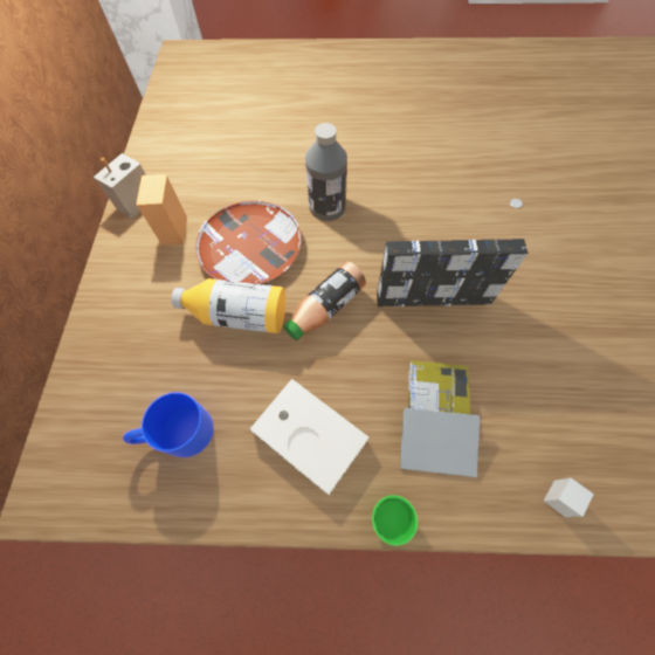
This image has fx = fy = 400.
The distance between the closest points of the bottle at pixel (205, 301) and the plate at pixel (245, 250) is 1 cm.
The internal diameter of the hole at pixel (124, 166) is 2 cm.
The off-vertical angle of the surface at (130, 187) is 0 deg.
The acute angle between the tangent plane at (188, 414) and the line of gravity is 90 deg.
